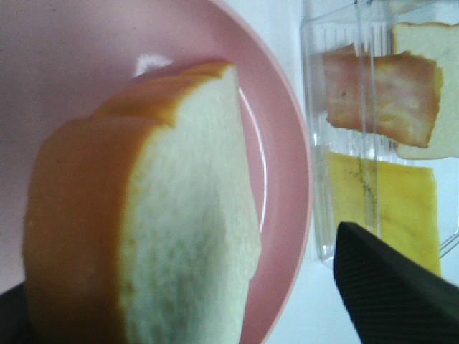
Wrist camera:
Query: Along the line the hand is pointing, how far ahead of the fingertips does the bacon strip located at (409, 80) lie, in cm?
Result: 6.6
Query: Please tell me if, in the camera image, the end effector must shift up or down to be aimed at the bacon strip.
Result: up
Query: How far do I shift left or right to line up with the bacon strip, in cm?
Result: 8.6 to the right
